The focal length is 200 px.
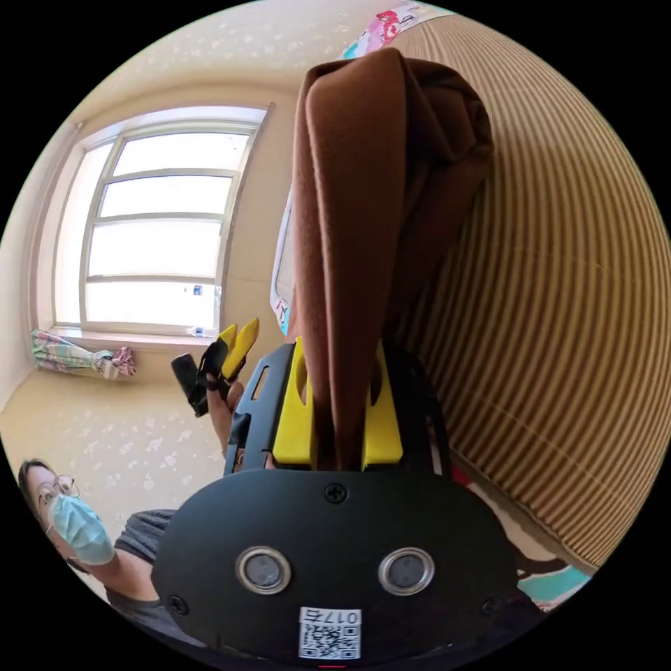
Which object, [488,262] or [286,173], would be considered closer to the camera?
[488,262]

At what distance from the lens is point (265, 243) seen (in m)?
1.03

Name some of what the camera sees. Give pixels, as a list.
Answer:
- mat (559,293)
- pants (370,210)

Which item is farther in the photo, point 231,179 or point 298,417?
point 231,179

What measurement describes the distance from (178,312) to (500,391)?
1544 mm

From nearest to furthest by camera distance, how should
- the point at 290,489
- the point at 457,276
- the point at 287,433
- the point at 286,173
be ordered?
1. the point at 290,489
2. the point at 287,433
3. the point at 457,276
4. the point at 286,173

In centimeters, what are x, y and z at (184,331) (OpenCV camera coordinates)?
(-101.8, -6.9, 111.8)

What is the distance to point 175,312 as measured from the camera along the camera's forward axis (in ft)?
3.54

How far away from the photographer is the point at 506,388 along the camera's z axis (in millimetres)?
78

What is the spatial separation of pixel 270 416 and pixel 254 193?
129.3 cm

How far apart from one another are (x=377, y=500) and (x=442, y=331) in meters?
0.11

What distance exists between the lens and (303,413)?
0.07 m

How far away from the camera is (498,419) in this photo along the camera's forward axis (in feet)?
0.26

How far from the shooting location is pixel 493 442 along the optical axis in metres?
0.08

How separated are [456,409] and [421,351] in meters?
0.05

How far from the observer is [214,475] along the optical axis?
2.069ft

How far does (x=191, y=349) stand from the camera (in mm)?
1079

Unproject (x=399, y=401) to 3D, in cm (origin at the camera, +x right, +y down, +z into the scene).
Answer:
(2.7, 2.4, 7.6)
